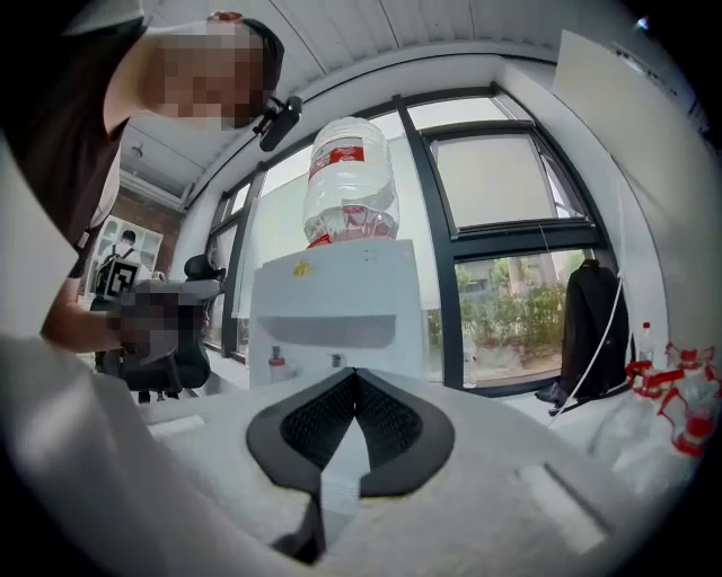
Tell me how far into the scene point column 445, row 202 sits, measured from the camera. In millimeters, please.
741mm
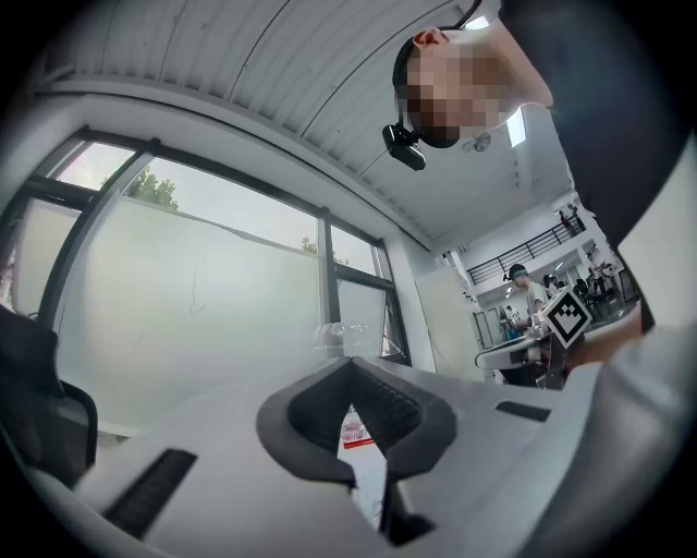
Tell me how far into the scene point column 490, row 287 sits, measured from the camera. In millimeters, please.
6409mm
